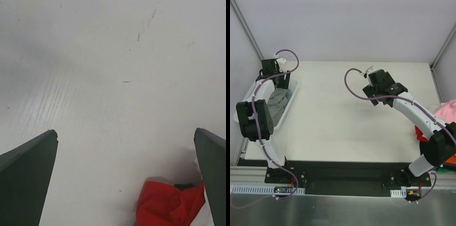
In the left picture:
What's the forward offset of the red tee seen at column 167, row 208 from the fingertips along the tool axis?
For the fingertips to be even with the red tee seen at column 167, row 208, the arm must advance 3.7cm.
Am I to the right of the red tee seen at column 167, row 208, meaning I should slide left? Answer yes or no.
No.
